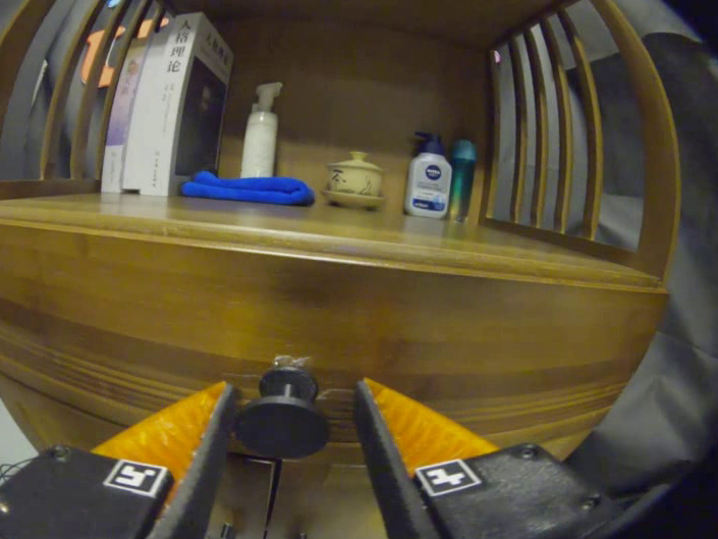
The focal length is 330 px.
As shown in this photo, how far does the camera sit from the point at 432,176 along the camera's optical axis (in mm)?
439

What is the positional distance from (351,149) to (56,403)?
485mm

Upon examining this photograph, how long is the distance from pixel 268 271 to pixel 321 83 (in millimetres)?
426

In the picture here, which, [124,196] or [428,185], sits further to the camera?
[428,185]

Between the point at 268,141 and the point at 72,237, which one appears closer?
the point at 72,237

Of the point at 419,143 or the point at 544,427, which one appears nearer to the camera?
the point at 544,427

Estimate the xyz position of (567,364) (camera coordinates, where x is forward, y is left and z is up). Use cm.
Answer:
(16.4, -13.4, -6.7)

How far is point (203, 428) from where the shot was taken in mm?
95

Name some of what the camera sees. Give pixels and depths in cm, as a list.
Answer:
- countertop (352, 237): 14.6 cm
- lidded ceramic pot (354, 179): 38.9 cm
- lotion bottle (428, 177): 44.0 cm
- white pump bottle (260, 133): 37.9 cm
- folded blue cloth (249, 189): 31.5 cm
- round dark knob (283, 418): 11.0 cm

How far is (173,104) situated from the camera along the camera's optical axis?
262 mm

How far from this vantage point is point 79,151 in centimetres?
23.4

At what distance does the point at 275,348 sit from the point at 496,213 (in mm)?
423

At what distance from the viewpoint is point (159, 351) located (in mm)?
132

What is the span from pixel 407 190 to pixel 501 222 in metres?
0.146

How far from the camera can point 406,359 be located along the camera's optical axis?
148mm

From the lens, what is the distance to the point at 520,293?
5.82 inches

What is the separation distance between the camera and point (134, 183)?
283 mm

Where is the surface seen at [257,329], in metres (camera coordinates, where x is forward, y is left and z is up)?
(0.136, 0.043, -0.030)
